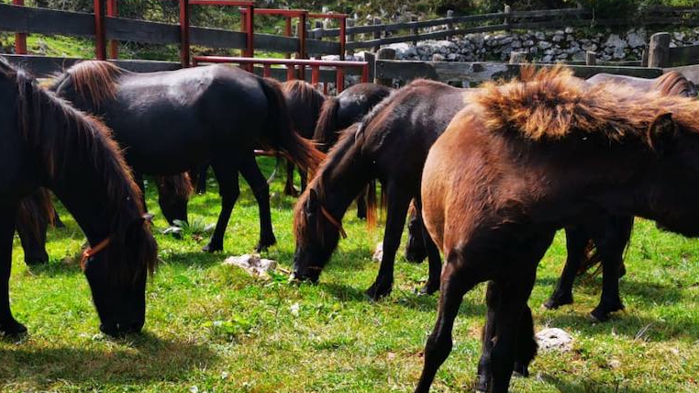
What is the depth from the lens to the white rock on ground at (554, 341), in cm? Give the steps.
Opposite edges: (535, 339), (574, 340)
True size parallel to the image plane ≈ 29.5 cm
Apparent size = √((574 - 535)² + (340 - 339)²) = 39 px
Focal length ≈ 730 px
Distance = focal length × true size / apparent size = 730 × 29.5 / 39 = 552.2 cm
